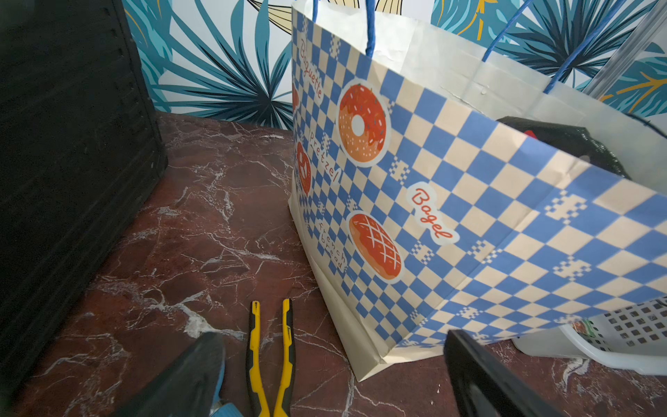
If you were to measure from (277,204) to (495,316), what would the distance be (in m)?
0.349

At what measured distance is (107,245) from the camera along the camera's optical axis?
0.907 ft

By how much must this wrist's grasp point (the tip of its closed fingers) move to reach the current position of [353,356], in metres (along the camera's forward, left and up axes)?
(0.162, -0.022, -0.103)

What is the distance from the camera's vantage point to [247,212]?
0.392 metres

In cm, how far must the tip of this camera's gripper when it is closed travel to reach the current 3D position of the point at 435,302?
7.8

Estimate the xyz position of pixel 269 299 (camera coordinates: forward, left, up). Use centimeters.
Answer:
(30.3, 8.3, -11.2)

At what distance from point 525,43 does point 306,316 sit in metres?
0.777

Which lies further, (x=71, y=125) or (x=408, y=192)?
(x=71, y=125)

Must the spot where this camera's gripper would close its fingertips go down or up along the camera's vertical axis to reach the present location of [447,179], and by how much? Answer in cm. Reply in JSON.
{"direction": "up", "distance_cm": 6.3}

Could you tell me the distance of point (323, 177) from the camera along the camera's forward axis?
0.676ft

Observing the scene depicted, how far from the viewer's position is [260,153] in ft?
1.678

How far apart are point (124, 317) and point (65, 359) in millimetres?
49

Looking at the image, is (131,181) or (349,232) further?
(131,181)

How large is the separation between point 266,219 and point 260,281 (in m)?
0.107

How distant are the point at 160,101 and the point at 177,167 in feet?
0.796

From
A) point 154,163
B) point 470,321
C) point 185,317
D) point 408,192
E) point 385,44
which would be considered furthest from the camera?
point 154,163

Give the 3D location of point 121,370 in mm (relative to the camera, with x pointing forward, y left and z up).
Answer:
(227, 206, -149)

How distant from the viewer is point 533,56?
0.602m

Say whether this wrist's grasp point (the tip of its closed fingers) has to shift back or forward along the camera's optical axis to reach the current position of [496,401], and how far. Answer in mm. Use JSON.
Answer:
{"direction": "back", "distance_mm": 28}

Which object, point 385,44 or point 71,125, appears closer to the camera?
point 71,125

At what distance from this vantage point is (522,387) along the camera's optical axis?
2.54 inches

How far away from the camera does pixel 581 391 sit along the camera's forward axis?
30.9 cm

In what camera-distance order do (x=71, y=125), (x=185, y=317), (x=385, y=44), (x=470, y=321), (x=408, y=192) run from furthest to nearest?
(x=385, y=44), (x=185, y=317), (x=71, y=125), (x=470, y=321), (x=408, y=192)

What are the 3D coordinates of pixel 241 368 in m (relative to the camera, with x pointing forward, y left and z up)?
(0.248, 0.098, -0.161)

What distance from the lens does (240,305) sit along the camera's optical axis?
29.1cm

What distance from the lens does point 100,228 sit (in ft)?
0.863

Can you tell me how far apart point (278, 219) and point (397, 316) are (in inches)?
10.56
